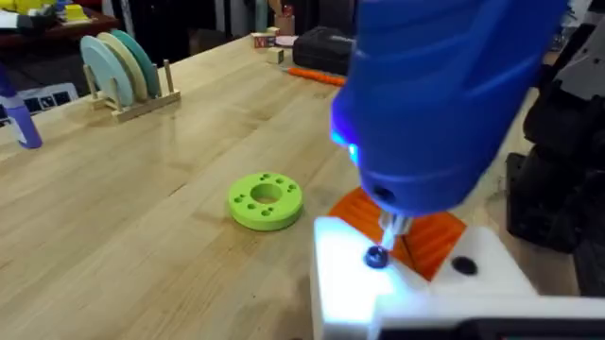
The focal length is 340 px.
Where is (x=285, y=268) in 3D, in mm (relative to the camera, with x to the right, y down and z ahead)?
(-14, 96, 348)

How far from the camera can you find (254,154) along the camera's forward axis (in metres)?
0.510

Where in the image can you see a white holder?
(378,284)

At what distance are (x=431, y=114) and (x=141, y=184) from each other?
0.418 m

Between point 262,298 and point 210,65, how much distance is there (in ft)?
2.058

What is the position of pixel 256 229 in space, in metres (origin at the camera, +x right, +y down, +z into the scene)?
(-0.048, 0.063, 0.383)

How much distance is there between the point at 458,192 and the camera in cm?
11.6

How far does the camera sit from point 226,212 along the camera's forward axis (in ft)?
1.336

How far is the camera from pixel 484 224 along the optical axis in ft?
1.390

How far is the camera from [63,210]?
0.392 metres

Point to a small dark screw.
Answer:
[375,257]

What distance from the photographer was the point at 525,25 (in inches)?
3.29

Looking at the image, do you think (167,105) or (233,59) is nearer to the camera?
(167,105)

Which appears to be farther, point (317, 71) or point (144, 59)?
point (317, 71)

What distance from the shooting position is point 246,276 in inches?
13.27

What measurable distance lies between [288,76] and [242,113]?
0.211m

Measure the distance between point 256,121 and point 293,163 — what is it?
0.453 feet

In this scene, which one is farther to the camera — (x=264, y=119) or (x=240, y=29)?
(x=240, y=29)

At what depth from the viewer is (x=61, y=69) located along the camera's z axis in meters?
1.378

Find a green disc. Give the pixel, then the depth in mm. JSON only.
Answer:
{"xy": [266, 200], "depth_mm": 423}
